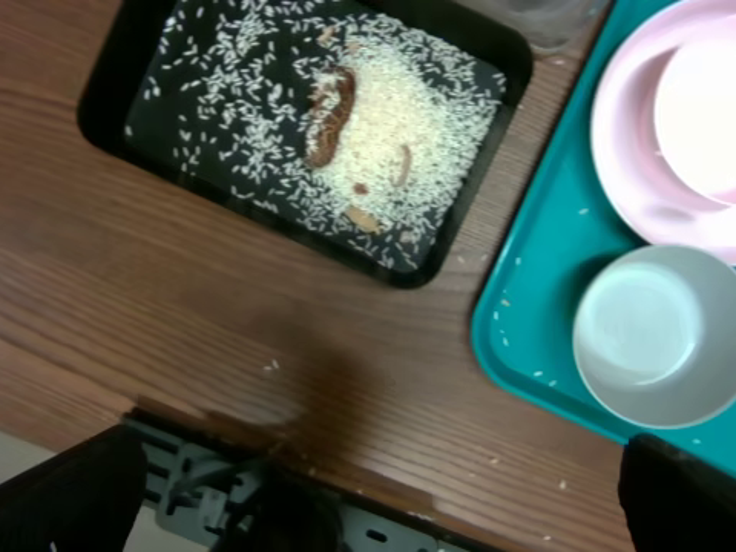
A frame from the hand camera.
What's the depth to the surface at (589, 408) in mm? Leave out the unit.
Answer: 360
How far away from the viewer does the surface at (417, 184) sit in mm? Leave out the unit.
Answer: 362
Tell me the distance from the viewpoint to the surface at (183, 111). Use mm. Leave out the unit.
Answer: 374
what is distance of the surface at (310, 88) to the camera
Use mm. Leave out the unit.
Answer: 366
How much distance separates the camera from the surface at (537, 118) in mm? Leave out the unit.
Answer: 358
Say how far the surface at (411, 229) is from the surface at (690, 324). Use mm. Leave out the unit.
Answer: 211
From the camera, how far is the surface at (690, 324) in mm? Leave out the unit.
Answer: 345
